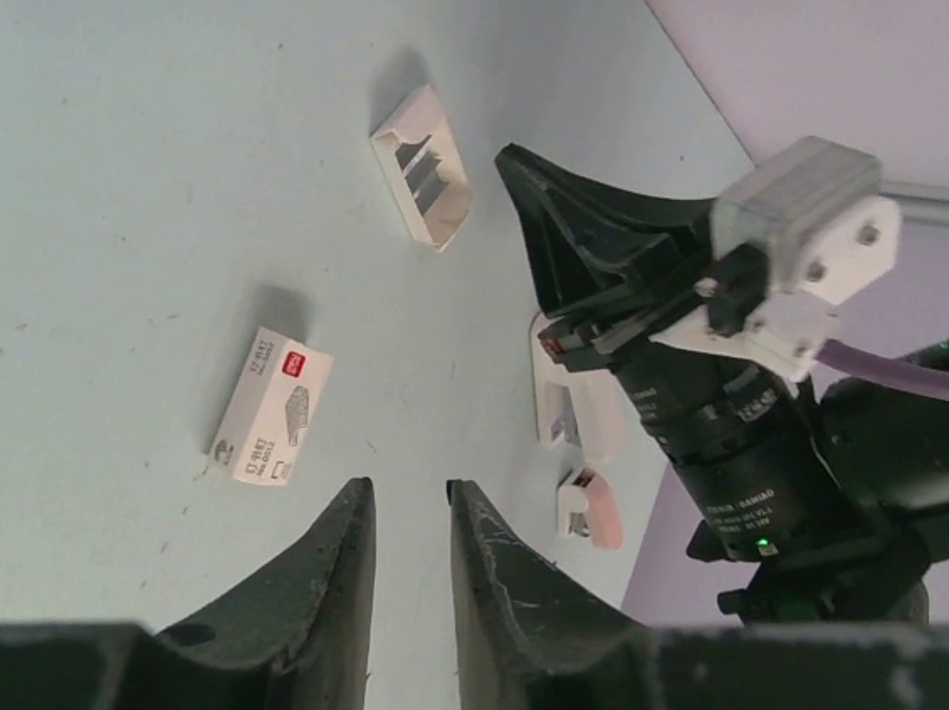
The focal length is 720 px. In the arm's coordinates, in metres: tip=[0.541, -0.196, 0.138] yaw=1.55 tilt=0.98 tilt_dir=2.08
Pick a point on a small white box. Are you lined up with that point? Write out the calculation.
Small white box: pixel (269, 415)
Where the gripper would land if lowered vertically: (88, 357)
Gap right in the picture ≈ 0.052 m
Gap up in the picture ≈ -0.034 m
Picture right, in the arm's axes = (cos(yaw), sin(yaw)) = (cos(1.55), sin(1.55)) = (0.021, 1.000)
Picture up, in the arm's axes = (-sin(yaw), cos(yaw)) = (-1.000, 0.021)
Move = gap right * picture right + gap up * picture up = 0.052 * (0.021, 1.000) + (-0.034) * (-1.000, 0.021) = (0.035, 0.051) m
New position = tip + move = (0.541, -0.196) + (0.035, 0.051) = (0.576, -0.145) m
Distance to move = sqrt(0.035^2 + 0.051^2) = 0.062 m
Lined up (within 0.02 m)? 0.062 >= 0.02, so no
